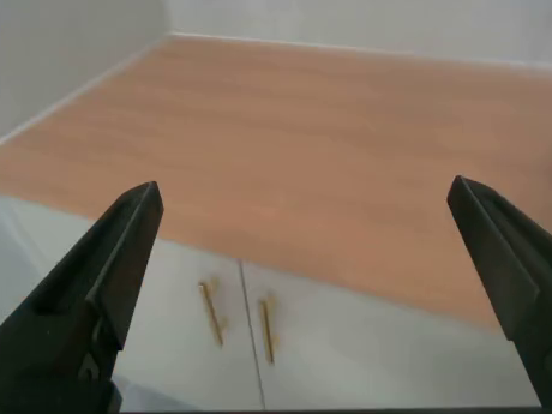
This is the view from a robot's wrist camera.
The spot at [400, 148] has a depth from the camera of 51.5 cm.
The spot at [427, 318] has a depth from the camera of 35.5 cm.
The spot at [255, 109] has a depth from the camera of 60.5 cm.
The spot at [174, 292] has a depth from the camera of 52.7 cm.
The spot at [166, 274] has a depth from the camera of 49.4 cm.
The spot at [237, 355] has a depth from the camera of 62.3 cm.
